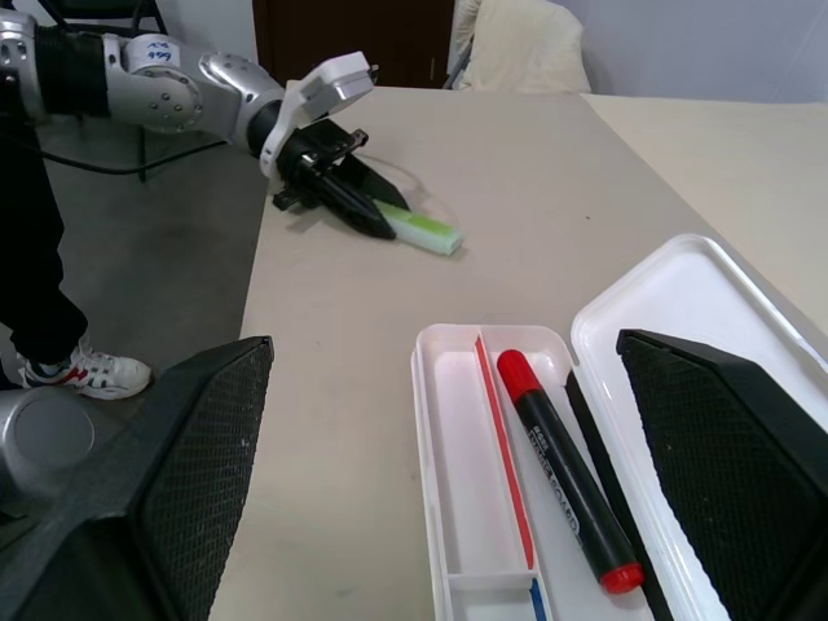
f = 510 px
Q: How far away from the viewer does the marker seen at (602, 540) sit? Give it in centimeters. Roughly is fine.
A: 21 cm.
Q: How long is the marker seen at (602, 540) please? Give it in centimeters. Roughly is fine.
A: 13 cm.
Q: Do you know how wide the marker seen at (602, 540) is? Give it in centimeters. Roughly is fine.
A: 2 cm.
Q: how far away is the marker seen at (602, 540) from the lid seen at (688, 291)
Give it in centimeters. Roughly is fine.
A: 12 cm.
